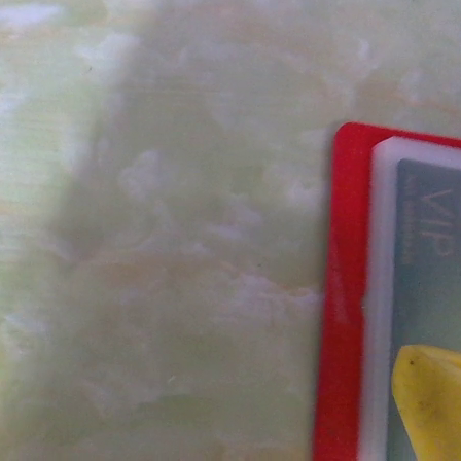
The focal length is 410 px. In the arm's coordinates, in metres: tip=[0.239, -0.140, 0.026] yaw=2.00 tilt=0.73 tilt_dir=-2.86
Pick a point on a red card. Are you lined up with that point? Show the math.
Red card: pixel (342, 352)
Spot straight below the gripper: (184, 334)
Offset right in the image ≈ 0.044 m
Offset up in the image ≈ -0.005 m
Image right, in the arm's axes = (cos(yaw), sin(yaw)) = (cos(2.00), sin(2.00)) = (-0.416, 0.909)
Image up, in the arm's axes = (-sin(yaw), cos(yaw)) = (-0.909, -0.416)
Move = offset right × image right + offset up × image up = 0.044 × (-0.416, 0.909) + (-0.005) × (-0.909, -0.416) = (-0.014, 0.042) m
New position = tip + move = (0.239, -0.140) + (-0.014, 0.042) = (0.225, -0.098) m
Length of the move = √((-0.014)² + 0.042²) = 0.044 m
Lined up (within 0.02 m)? 0.044 ≥ 0.02, so no
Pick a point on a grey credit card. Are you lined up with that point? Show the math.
Grey credit card: pixel (456, 214)
Spot straight below the gripper: (184, 334)
Offset right in the image ≈ 0.075 m
Offset up in the image ≈ 0.034 m
Image right, in the arm's axes = (cos(yaw), sin(yaw)) = (cos(2.00), sin(2.00)) = (-0.416, 0.909)
Image up, in the arm's axes = (-sin(yaw), cos(yaw)) = (-0.909, -0.416)
Move = offset right × image right + offset up × image up = 0.075 × (-0.416, 0.909) + 0.034 × (-0.909, -0.416) = (-0.062, 0.054) m
New position = tip + move = (0.239, -0.140) + (-0.062, 0.054) = (0.177, -0.086) m
Length of the move = √((-0.062)² + 0.054²) = 0.082 m
Lined up (within 0.02 m)? 0.082 ≥ 0.02, so no
